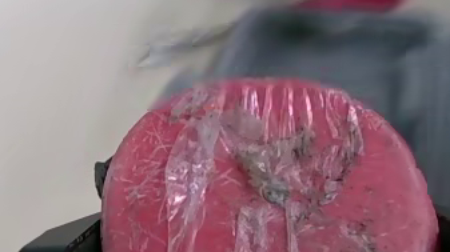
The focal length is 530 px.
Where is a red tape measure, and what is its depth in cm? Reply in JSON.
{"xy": [261, 242], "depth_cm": 8.1}
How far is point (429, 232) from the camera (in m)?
0.08
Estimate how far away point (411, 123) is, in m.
0.25
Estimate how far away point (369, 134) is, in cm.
9.6
